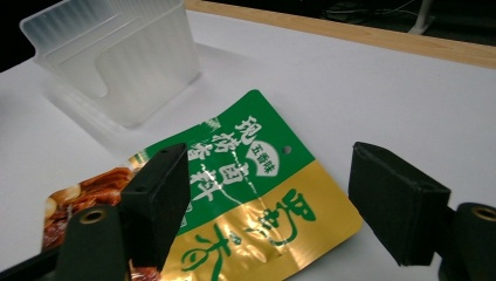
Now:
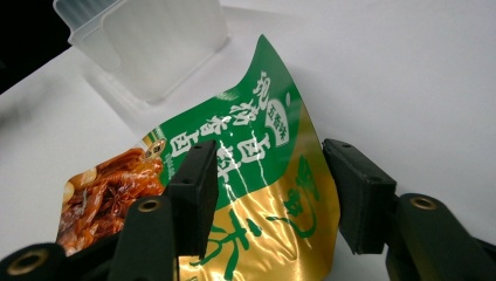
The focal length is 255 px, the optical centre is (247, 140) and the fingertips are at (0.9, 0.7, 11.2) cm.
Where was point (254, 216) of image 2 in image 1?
[235, 228]
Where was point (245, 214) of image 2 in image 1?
[227, 227]
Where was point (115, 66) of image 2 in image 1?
[99, 94]
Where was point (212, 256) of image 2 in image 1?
[200, 263]
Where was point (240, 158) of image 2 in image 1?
[222, 180]
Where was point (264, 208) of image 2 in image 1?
[243, 222]
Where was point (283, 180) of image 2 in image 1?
[262, 201]
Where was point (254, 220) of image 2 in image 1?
[235, 232]
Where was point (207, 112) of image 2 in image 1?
[191, 140]
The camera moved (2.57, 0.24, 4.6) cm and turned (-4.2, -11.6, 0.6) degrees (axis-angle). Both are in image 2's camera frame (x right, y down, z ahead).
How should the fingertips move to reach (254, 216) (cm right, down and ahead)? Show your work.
In image 1: (235, 228)
Lens distortion: small
Without the rotation = (235, 228) rotated by (4.2, 11.6, -0.6) degrees = (287, 208)
Disparity in x = 287 - 254 = 33 px
Pixels from centre = 287 - 247 = 40 px
Depth = (focal length · move right - pixels from centre · move ahead) / disparity = (255 · 2.57 - 40 · 4.6) / 33 = (655.35 - 184) / 33 = 471.35 / 33 = 14.3 cm
Right of the camera = (x - centre x) · depth / focal length = (254 - 247) · 14.3 / 255 = 0.4 cm
Down from the camera = (y - centre y) · depth / focal length = (216 - 140) · 14.3 / 255 = 4.3 cm
Offset = (right, down, depth) - fingertips = (0.4, 4.3, 14.3) - (0.9, 0.7, 11.2) = (-0.5, 3.6, 3.1) cm
Between the fingers? no
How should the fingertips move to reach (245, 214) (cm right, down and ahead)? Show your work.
In image 1: (227, 227)
Lens distortion: small
Without the rotation = (227, 227) rotated by (4.2, 11.6, -0.6) degrees = (280, 207)
Disparity in x = 280 - 245 = 35 px
Pixels from centre = 280 - 247 = 33 px
Depth = (focal length · move right - pixels from centre · move ahead) / disparity = (255 · 2.57 - 33 · 4.6) / 35 = (655.35 - 151.8) / 35 = 503.55 / 35 = 14.4 cm
Right of the camera = (x - centre x) · depth / focal length = (245 - 247) · 14.4 / 255 = -0.1 cm
Down from the camera = (y - centre y) · depth / focal length = (214 - 140) · 14.4 / 255 = 4.2 cm
Offset = (right, down, depth) - fingertips = (-0.1, 4.2, 14.4) - (0.9, 0.7, 11.2) = (-1.0, 3.5, 3.2) cm
Between the fingers? no
